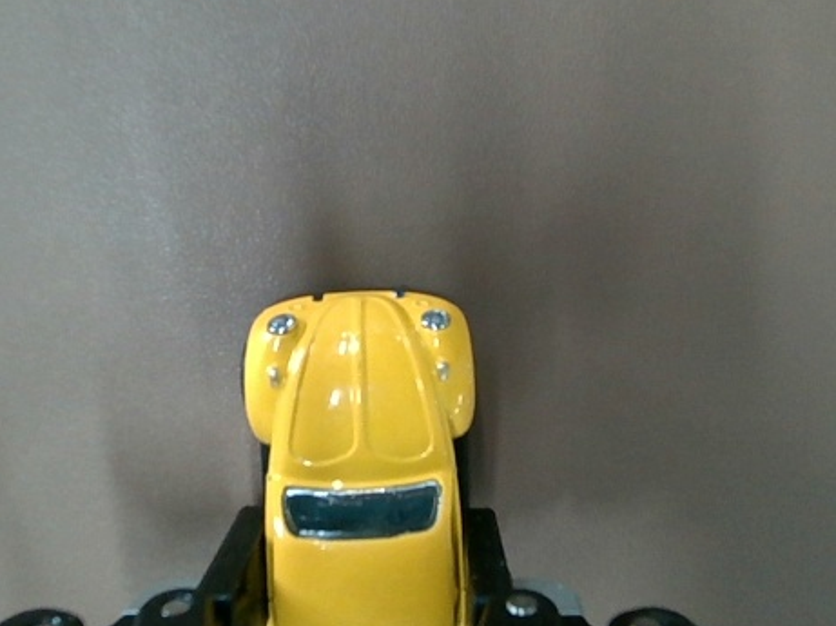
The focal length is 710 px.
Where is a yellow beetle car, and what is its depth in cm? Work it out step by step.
Pixel: (358, 378)
Opposite edges: (265, 498), (459, 498)
Span in the image = 459 − 265 = 194 px
Real span ≈ 3.6 cm
Distance from the camera = focal length × real span / span in the image = 710 × 3.6 / 194 = 13.2 cm
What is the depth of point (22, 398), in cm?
15.3
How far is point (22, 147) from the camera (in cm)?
14.7
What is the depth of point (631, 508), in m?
0.166
